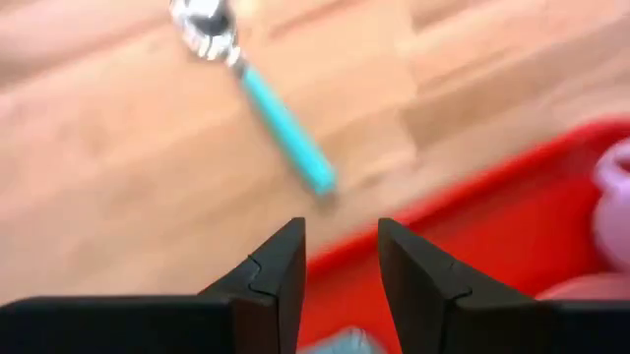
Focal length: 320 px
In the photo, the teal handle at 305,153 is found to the left of the gripper.
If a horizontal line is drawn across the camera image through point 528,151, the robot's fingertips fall below it.
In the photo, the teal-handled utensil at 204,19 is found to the left of the gripper.
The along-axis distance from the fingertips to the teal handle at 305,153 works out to 0.144 m.
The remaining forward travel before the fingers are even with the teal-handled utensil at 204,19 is 0.189 m.
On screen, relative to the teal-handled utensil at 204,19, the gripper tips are lower.
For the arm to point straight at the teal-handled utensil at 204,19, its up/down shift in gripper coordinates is 0.091 m up.
